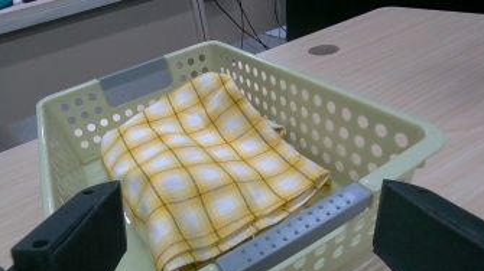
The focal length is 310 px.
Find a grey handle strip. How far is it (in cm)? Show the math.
Location: (265, 251)
Edge pixels: (287, 219), (303, 247)
Apparent size = √((303 - 287)² + (247 - 219)²) = 32 px
Real size ≈ 1.4 cm
Depth = focal length · real size / apparent size = 310 · 1.4 / 32 = 13.6 cm
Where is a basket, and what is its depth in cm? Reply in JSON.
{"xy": [369, 141], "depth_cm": 21.5}
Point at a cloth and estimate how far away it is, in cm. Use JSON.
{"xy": [217, 179], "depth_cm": 24.1}
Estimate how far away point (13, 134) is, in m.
1.752
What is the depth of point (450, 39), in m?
0.465
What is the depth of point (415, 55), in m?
0.442
